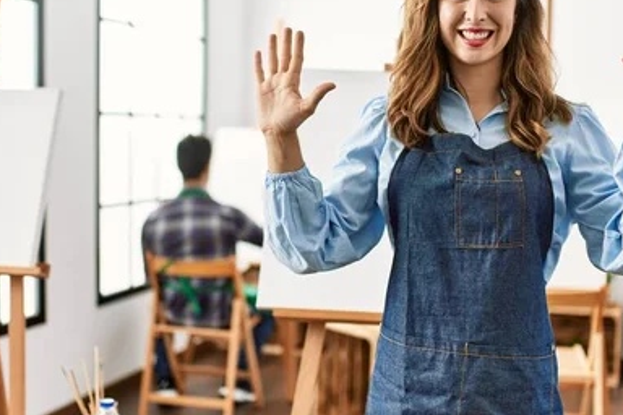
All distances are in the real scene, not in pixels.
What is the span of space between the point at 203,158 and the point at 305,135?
196cm

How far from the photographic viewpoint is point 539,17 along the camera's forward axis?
1.68m

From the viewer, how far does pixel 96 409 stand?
2.65m

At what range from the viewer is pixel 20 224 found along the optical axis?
9.31 ft

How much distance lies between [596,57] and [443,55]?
4.10 meters

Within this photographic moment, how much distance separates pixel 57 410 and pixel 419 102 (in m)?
3.18

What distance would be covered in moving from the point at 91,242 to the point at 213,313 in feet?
2.19

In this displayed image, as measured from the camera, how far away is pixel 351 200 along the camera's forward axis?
1.70 meters

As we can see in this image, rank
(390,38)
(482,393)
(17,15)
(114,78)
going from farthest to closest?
(390,38)
(114,78)
(17,15)
(482,393)

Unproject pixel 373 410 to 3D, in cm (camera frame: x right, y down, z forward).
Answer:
(11, 35, 172)

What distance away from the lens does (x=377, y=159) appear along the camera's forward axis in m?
1.72

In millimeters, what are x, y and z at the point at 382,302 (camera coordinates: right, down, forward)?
(175, 235, 2484)

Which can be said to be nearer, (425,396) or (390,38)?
(425,396)

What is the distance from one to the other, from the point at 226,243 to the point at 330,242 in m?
2.85

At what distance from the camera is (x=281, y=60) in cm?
164

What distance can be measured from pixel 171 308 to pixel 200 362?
3.68ft

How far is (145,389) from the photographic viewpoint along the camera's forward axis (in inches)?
172

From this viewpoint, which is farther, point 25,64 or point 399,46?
point 25,64

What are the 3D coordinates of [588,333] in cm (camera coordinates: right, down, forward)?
(143, 65, 514)

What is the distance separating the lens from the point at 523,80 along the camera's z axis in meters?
1.65

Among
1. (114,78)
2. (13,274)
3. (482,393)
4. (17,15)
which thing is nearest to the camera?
(482,393)

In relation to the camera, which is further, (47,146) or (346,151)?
(47,146)

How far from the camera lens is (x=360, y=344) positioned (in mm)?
4304
